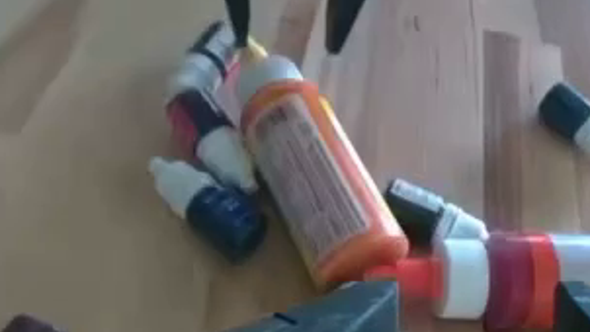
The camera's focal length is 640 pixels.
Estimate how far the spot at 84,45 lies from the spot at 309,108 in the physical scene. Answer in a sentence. The direct distance between the spot at 309,108 and the spot at 84,45 works out to 114 millimetres.
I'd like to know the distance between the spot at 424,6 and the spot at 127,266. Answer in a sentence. Measured point to point, the spot at 424,6 and the spot at 127,266 are 207 millimetres apart.
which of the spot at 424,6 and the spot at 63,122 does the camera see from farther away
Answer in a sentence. Depth comparison of the spot at 424,6 and the spot at 63,122: the farther is the spot at 424,6.
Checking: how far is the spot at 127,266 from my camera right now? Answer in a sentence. The distance between the lens and the spot at 127,266 is 227 millimetres.
